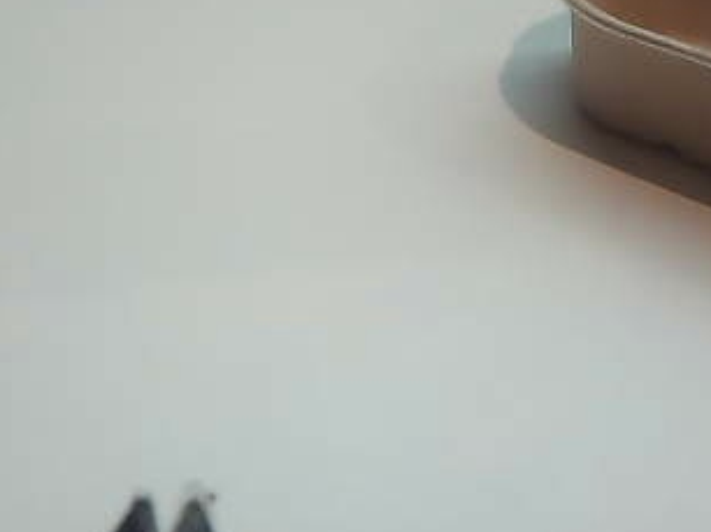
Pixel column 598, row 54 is 0.032 m above the table.
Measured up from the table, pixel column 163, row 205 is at 0.000 m.
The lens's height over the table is 0.213 m.
